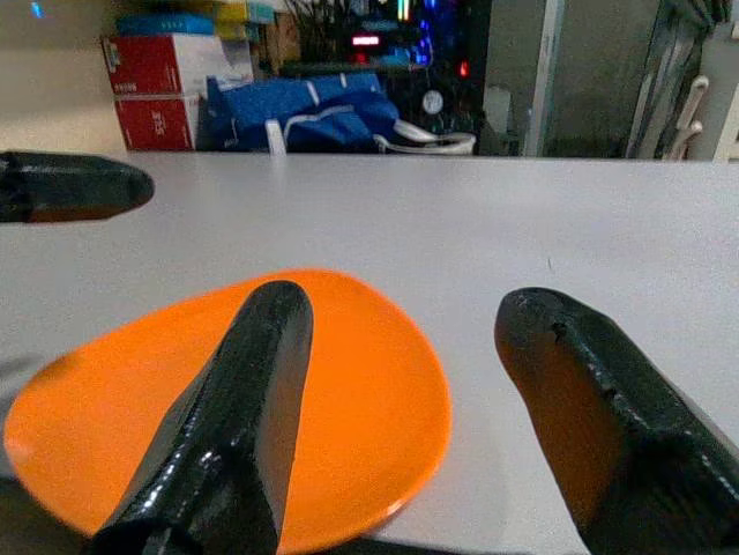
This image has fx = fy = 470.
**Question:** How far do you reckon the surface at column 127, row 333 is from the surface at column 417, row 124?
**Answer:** About 88.6 cm

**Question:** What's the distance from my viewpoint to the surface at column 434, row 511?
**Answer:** About 18.6 cm

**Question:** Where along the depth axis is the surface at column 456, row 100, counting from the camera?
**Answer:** About 108.0 cm

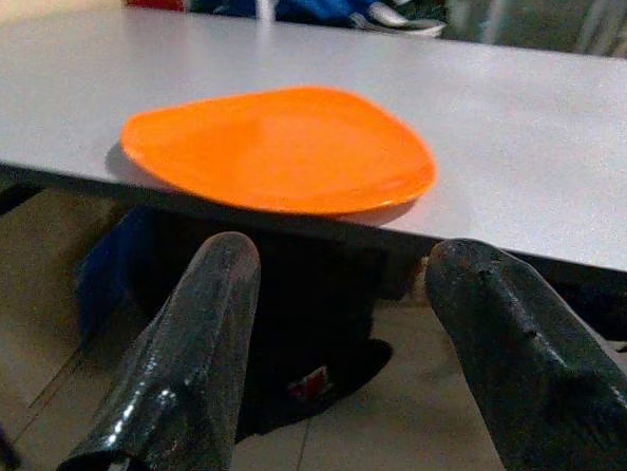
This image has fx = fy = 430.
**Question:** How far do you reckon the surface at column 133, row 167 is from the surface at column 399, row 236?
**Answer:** About 18.2 cm

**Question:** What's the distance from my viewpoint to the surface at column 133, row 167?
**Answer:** About 28.6 cm

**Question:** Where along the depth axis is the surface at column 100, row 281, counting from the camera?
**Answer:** About 102.1 cm

